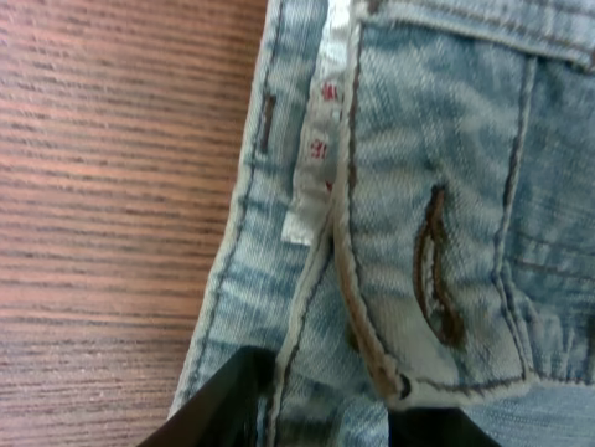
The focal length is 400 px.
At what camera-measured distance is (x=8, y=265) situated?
0.09 meters

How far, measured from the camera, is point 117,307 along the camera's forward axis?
0.304 feet

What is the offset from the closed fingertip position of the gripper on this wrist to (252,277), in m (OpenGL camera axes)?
(-0.016, 0.022, 0.001)

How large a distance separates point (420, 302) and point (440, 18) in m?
0.07

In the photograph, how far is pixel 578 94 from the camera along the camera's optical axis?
96 mm

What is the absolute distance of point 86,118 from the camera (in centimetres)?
8.2

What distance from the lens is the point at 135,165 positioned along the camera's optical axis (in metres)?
0.09

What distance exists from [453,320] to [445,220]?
27 mm

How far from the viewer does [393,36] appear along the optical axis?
0.09m

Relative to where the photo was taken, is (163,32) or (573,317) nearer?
(163,32)

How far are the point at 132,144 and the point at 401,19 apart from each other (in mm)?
63

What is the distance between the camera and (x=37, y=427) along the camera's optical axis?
0.10 metres

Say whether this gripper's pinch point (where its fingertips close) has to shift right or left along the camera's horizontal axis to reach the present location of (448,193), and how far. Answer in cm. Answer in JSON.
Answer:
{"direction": "right", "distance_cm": 3.0}

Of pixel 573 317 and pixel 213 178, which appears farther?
pixel 573 317

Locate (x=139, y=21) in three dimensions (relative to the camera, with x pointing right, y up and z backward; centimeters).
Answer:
(-3.0, 3.9, -8.0)

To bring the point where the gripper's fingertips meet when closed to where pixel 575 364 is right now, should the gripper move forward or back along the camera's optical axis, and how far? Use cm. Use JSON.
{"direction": "forward", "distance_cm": 1.9}

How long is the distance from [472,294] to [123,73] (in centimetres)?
9.5

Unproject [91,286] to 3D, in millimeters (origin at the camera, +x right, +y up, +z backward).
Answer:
(-45, -14, -91)

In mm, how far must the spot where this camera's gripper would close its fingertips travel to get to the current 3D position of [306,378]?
5

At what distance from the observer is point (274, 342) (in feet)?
0.32

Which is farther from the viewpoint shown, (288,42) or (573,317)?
(573,317)

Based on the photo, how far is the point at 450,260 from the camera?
0.322 feet

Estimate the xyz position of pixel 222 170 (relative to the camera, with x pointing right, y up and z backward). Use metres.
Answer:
(-0.016, 0.011, -0.089)

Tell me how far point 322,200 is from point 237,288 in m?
0.03
